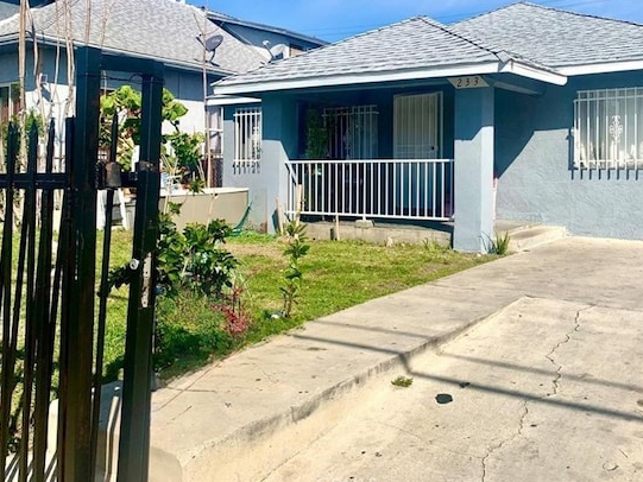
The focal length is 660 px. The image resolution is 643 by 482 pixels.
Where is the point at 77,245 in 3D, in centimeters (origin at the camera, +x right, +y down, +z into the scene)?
(-78, 1, 214)

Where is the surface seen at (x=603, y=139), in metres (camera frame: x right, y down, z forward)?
(4.67, -1.68, 10.83)

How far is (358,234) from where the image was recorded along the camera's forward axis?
1132 centimetres

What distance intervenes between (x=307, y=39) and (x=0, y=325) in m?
24.9

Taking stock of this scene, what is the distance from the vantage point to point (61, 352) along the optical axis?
224 cm

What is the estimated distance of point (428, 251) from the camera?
10.1 metres

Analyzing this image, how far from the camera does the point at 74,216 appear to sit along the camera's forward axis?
2.13 metres

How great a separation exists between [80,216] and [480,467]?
2.27 metres

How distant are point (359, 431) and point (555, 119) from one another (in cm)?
898

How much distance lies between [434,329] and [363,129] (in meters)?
8.23

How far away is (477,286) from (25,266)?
5.35 metres

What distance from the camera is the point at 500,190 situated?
12.1 meters

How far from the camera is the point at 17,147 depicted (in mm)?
2389

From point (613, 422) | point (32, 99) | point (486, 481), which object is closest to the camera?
point (486, 481)

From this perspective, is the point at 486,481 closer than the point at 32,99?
Yes

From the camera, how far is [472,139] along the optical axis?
9816 mm

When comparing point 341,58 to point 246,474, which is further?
point 341,58

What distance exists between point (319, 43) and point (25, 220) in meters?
26.0

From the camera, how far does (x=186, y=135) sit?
6.19m

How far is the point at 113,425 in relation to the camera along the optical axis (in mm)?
3242

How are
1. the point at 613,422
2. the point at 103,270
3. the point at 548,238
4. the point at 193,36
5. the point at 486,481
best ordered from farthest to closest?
the point at 193,36
the point at 548,238
the point at 613,422
the point at 486,481
the point at 103,270

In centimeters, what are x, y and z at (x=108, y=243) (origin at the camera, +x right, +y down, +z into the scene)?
(-74, 1, 231)

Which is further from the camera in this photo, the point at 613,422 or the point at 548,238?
the point at 548,238
